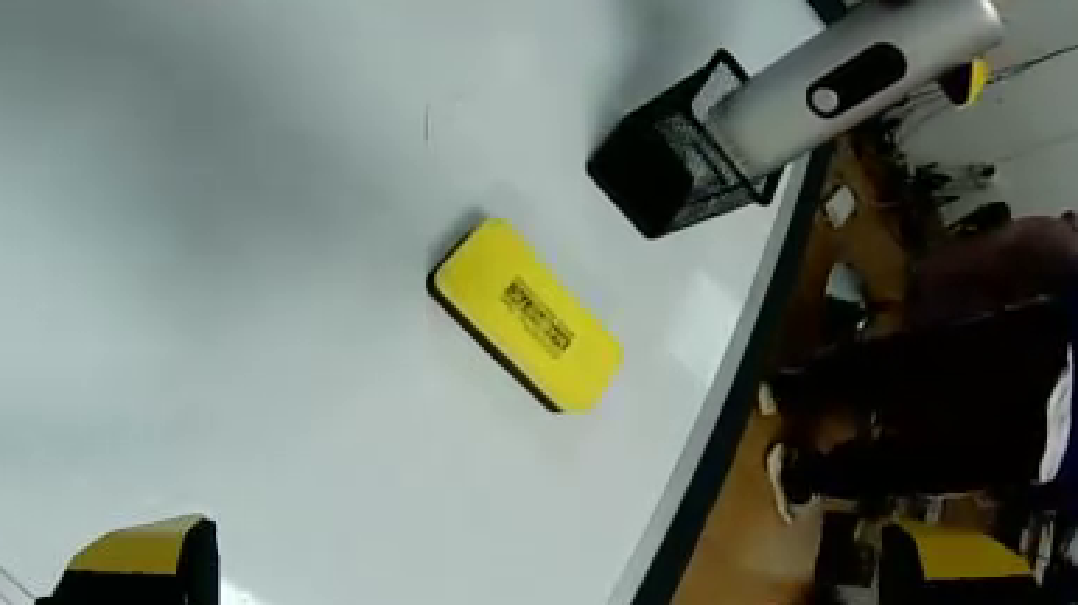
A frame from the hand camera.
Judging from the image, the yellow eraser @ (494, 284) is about 110 mm long.
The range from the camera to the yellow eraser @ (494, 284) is 300 mm.
